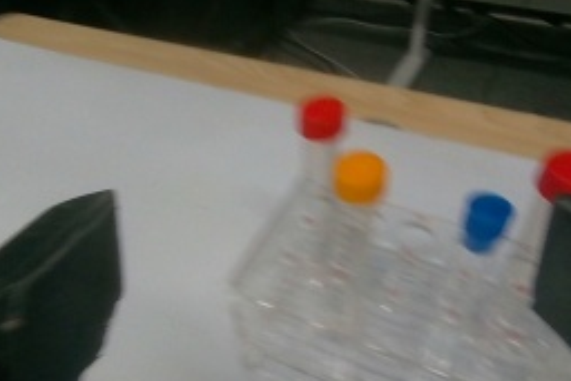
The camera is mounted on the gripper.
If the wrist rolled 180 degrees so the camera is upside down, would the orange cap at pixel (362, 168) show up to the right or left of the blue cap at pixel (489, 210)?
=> right
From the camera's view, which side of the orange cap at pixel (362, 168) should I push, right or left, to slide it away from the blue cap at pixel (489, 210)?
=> right
